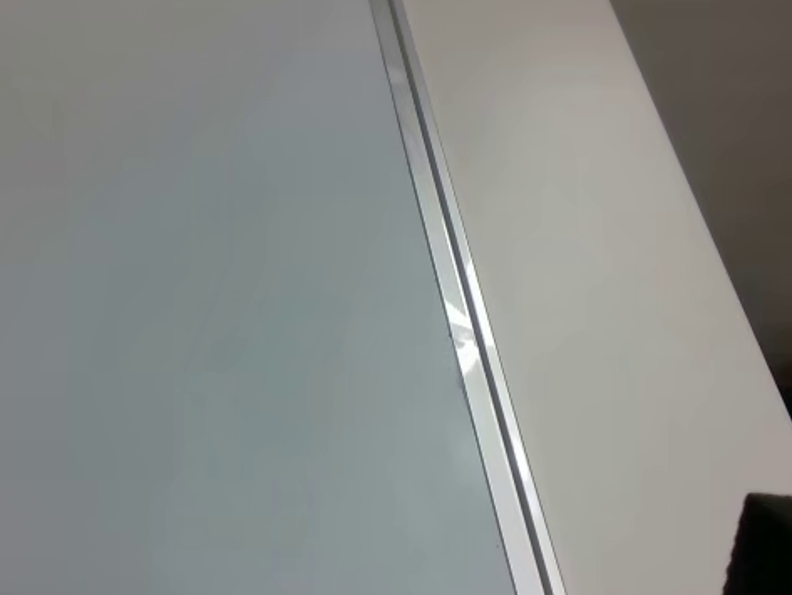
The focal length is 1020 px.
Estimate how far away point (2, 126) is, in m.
0.517
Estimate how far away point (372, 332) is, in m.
0.444
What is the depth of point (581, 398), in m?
0.423
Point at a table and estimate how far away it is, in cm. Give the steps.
Position in the image: (617, 279)
Edges: (492, 367), (737, 299)
Apparent size = √((737 − 492)² + (367 − 299)²) = 254 px
Physical size ≈ 11.6 cm
Distance from the camera = focal length × physical size / apparent size = 1020 × 11.6 / 254 = 46.6 cm
